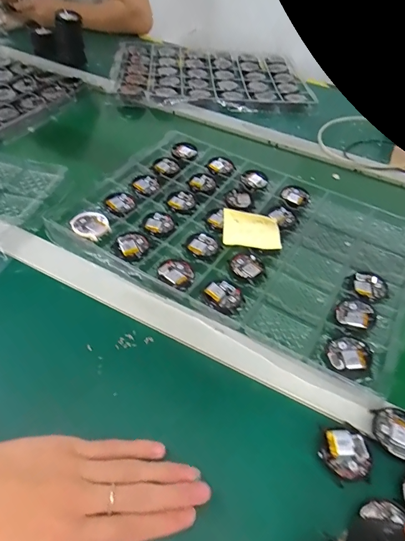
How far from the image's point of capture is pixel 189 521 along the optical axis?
0.26m

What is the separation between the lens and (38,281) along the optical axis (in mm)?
405

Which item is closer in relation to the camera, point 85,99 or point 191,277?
point 191,277

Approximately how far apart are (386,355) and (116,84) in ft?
2.40

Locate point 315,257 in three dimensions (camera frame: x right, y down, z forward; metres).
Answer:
(0.150, -0.017, 0.463)

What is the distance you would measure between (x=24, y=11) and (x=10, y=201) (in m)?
0.84

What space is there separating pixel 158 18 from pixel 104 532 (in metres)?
1.56

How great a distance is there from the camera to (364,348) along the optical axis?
0.36 meters

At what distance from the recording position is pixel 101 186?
0.51 meters

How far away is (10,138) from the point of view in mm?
637

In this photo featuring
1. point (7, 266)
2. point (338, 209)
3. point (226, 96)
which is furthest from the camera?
point (226, 96)

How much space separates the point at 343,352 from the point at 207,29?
1.54m

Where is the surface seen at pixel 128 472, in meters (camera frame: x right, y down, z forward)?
(-0.056, 0.153, 0.263)

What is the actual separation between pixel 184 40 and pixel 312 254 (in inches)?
53.65

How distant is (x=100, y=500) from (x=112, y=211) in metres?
0.35

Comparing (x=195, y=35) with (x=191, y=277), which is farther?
(x=195, y=35)

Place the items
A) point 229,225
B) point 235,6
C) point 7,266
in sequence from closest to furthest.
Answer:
point 7,266
point 229,225
point 235,6

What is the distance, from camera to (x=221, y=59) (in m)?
0.88

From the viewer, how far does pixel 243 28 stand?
4.921 ft

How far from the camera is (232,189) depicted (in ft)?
1.77

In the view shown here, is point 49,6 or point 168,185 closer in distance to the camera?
point 168,185

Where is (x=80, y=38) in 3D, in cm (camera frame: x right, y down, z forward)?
(-28.8, -54.8, 82.3)

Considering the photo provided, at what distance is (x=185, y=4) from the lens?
1.31 m
